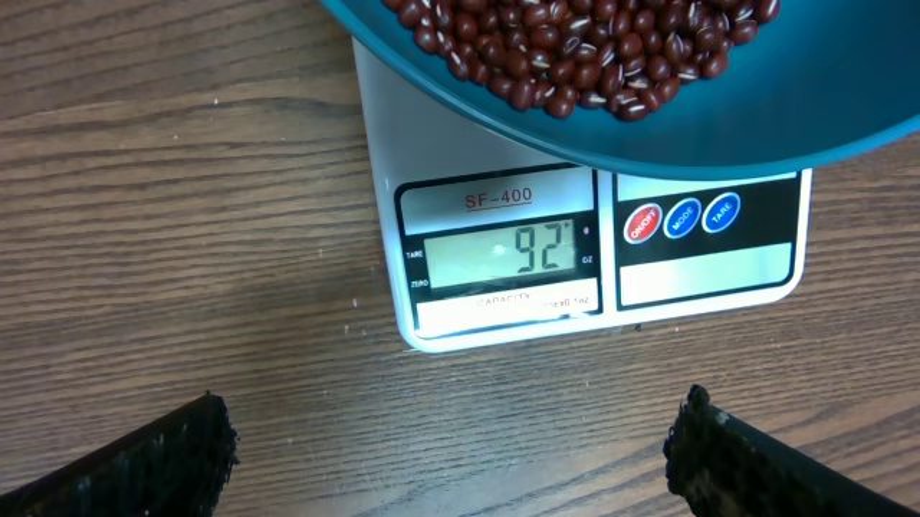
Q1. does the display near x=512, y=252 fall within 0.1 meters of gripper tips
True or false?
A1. True.

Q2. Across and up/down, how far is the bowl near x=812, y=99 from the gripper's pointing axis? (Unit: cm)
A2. Right: 7.8 centimeters; up: 5.9 centimeters.

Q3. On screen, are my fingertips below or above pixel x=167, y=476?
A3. Above.

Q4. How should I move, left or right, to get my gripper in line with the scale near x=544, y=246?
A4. Right.

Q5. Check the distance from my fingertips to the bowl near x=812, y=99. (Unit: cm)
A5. 10.5 centimeters.

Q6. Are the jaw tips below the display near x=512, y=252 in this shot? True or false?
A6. True.

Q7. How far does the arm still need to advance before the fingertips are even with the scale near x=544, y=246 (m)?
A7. 0.078 meters.

